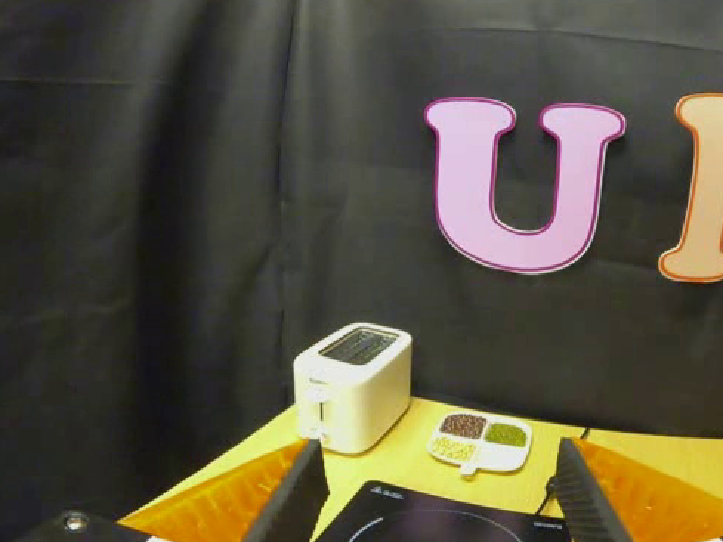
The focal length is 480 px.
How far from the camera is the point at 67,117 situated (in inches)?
20.95

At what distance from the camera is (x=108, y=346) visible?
64.3 centimetres

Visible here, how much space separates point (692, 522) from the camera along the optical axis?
0.237 ft

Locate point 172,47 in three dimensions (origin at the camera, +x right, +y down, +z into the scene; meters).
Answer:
(-0.311, -0.379, 0.619)

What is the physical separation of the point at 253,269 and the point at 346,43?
0.47 m

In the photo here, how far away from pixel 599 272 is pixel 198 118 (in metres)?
0.67

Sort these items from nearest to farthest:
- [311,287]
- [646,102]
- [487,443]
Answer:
1. [646,102]
2. [487,443]
3. [311,287]

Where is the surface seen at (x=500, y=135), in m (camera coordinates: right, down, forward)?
(0.195, -0.222, 0.628)

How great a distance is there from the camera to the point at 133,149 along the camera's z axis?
621 mm

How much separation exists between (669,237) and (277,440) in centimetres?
65.6

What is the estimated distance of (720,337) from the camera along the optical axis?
54.1 cm

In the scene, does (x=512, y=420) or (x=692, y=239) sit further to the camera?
(x=512, y=420)

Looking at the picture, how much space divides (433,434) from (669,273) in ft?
1.43

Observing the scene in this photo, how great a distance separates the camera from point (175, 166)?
68.0 cm

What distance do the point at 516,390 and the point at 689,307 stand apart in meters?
0.32

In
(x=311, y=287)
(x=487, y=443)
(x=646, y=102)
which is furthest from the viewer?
(x=311, y=287)

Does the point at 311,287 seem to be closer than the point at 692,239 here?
No

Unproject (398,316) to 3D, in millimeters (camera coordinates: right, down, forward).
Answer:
(61, 88, 788)

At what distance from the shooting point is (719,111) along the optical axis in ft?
1.50

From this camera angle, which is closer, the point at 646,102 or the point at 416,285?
the point at 646,102

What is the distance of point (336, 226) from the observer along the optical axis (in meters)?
0.80

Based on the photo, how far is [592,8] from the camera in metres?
0.51
